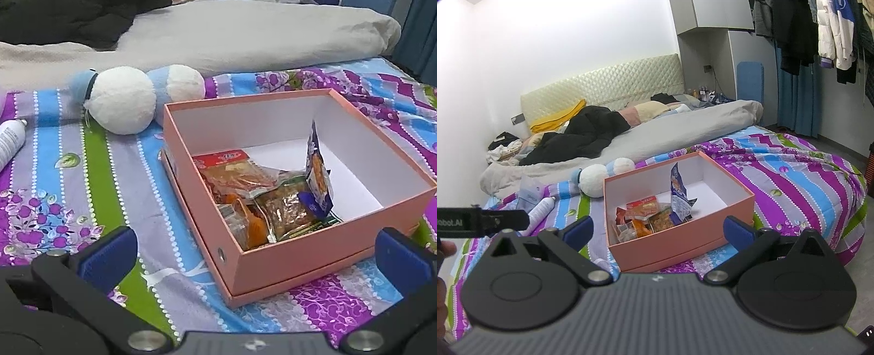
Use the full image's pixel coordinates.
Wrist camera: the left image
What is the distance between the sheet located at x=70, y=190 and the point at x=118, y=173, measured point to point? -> 3.6 inches
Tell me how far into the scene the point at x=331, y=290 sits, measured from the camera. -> 19.1 inches
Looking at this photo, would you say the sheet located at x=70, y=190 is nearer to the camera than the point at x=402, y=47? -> yes
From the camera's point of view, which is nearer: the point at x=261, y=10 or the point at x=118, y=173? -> the point at x=118, y=173
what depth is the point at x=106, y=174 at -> 24.5 inches
